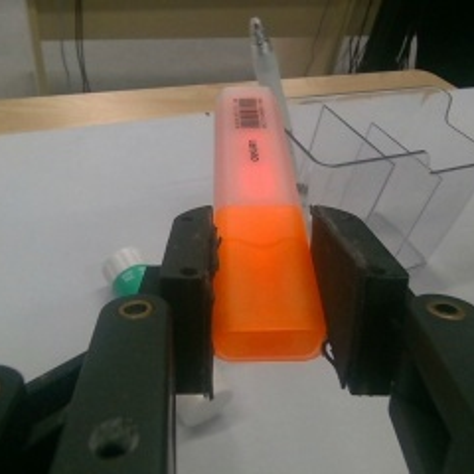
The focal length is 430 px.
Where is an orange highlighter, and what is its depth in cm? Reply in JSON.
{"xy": [267, 303], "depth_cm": 8.3}
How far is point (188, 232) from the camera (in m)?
0.091
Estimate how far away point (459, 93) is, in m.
0.533
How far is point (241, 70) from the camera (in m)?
2.248
